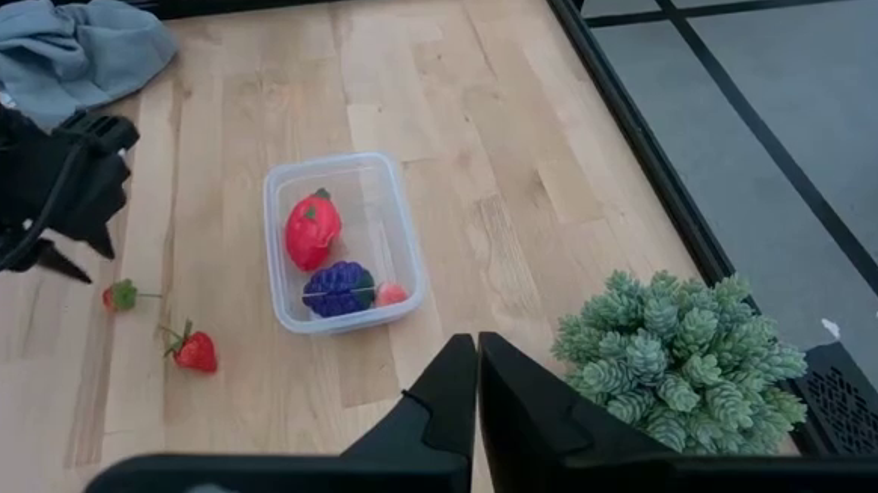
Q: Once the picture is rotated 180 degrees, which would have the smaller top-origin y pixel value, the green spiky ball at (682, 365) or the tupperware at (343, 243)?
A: The green spiky ball.
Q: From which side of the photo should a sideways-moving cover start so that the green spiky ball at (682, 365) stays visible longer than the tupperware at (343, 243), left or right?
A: Left.
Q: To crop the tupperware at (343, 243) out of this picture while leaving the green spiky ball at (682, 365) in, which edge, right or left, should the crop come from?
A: Left.
